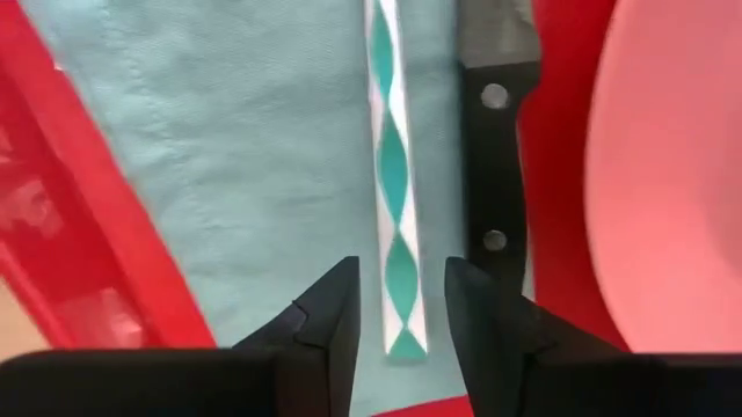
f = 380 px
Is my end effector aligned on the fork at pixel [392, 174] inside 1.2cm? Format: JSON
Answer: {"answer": false}
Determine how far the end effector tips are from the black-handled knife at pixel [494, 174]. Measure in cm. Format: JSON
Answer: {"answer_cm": 3.8}
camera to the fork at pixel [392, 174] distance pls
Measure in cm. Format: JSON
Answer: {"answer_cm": 11.2}
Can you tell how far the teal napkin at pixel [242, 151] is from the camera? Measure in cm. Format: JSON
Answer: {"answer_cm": 11.8}
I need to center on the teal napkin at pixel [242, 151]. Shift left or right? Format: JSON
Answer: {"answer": "left"}
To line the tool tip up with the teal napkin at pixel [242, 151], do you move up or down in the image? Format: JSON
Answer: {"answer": "up"}
